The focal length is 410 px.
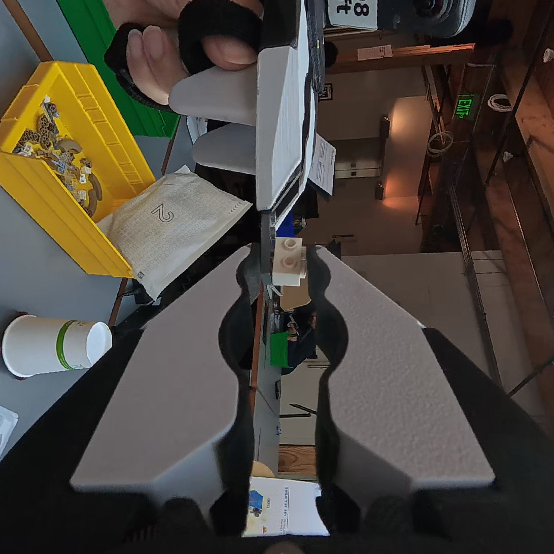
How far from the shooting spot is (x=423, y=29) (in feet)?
0.742

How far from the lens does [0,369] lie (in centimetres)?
56.7

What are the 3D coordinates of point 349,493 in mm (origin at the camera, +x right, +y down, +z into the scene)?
(14, 40, 74)

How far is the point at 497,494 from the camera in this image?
0.060 metres

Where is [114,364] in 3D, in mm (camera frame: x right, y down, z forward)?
(-34, 18, 87)

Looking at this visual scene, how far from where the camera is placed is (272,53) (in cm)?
16.2

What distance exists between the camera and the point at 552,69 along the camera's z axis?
423.1 cm

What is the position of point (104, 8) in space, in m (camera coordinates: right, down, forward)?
(-0.283, -0.441, 0.695)

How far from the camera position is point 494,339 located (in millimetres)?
4868

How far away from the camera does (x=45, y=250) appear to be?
25.96 inches

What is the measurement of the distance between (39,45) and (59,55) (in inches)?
1.72

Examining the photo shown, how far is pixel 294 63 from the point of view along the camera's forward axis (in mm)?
162

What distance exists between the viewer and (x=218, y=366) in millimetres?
85
